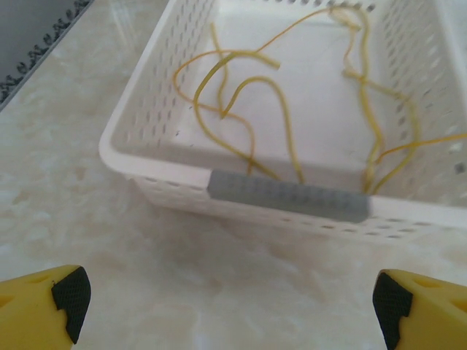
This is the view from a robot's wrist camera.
[request] Where is the white basket seen at (153, 141) left-right relative to the gripper fingers, and how far (mm)?
[reply] left 58 mm
[request] Approach-axis distance from fingertips to the grey strip seen at (334, 204), please. (in mm)
[reply] about 51 mm
[request] Quick check: fingertips to the white basket seen at (153, 141), along the approach axis, how far (mm)?
[reply] about 136 mm
